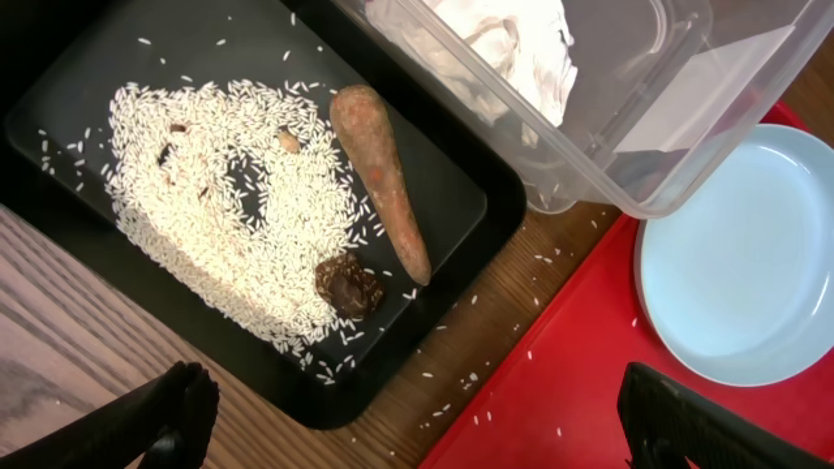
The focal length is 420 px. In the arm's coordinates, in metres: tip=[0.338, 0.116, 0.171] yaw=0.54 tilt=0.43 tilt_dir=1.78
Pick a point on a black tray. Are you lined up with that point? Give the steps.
Black tray: pixel (464, 186)
Where the gripper would land: (375, 276)
Gap right in the picture ≈ 0.058 m
Gap up in the picture ≈ 0.057 m
Picture right, in the arm's axes = (cos(yaw), sin(yaw)) = (cos(0.54), sin(0.54)) = (0.858, 0.514)
Picture up, in the arm's axes = (-sin(yaw), cos(yaw)) = (-0.514, 0.858)
Move = gap right * picture right + gap up * picture up = 0.058 * (0.858, 0.514) + 0.057 * (-0.514, 0.858) = (0.020, 0.079) m
New position = tip + move = (0.338, 0.116) + (0.020, 0.079) = (0.358, 0.195) m
Distance to move = sqrt(0.020^2 + 0.079^2) = 0.081 m
Lined up (within 0.02 m)? 0.081 >= 0.02, so no
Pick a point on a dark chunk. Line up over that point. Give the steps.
Dark chunk: pixel (348, 287)
Where the gripper would land: (375, 276)
Gap right in the picture ≈ -0.016 m
Gap up in the picture ≈ -0.004 m
Picture right, in the arm's axes = (cos(yaw), sin(yaw)) = (cos(0.54), sin(0.54)) = (0.858, 0.514)
Picture up, in the arm's axes = (-sin(yaw), cos(yaw)) = (-0.514, 0.858)
Move = gap right * picture right + gap up * picture up = -0.016 * (0.858, 0.514) + (-0.004) * (-0.514, 0.858) = (-0.012, -0.012) m
New position = tip + move = (0.338, 0.116) + (-0.012, -0.012) = (0.326, 0.104) m
Distance to move = sqrt((-0.012)^2 + (-0.012)^2) = 0.017 m
Lined up already (within 0.02 m)? 0.017 < 0.02, so yes
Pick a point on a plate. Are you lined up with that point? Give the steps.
Plate: pixel (734, 259)
Where the gripper would land: (375, 276)
Gap right in the picture ≈ 0.264 m
Gap up in the picture ≈ 0.007 m
Picture right, in the arm's axes = (cos(yaw), sin(yaw)) = (cos(0.54), sin(0.54)) = (0.858, 0.514)
Picture up, in the arm's axes = (-sin(yaw), cos(yaw)) = (-0.514, 0.858)
Move = gap right * picture right + gap up * picture up = 0.264 * (0.858, 0.514) + 0.007 * (-0.514, 0.858) = (0.223, 0.142) m
New position = tip + move = (0.338, 0.116) + (0.223, 0.142) = (0.561, 0.258) m
Distance to move = sqrt(0.223^2 + 0.142^2) = 0.264 m
Lined up (within 0.02 m)? 0.264 >= 0.02, so no
